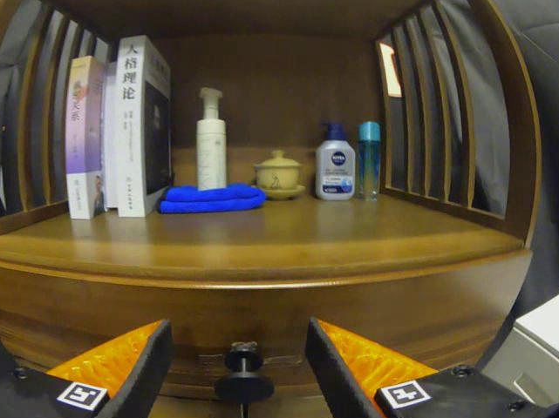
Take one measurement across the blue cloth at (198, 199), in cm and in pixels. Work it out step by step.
Actual span ~ 13.2 cm
Opposite edges: (161, 201), (265, 196)
Apparent span = sqrt((265 - 161)**2 + (201 - 196)**2) = 104 px
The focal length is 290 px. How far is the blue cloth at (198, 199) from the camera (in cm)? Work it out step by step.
Depth = focal length * actual span / apparent span = 290 * 13.2 / 104 = 36.8 cm
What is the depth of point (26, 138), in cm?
25.7
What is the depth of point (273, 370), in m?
0.18
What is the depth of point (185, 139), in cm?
49.0
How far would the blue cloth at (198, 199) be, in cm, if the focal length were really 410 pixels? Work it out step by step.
Depth = focal length * actual span / apparent span = 410 * 13.2 / 104 = 52.0 cm
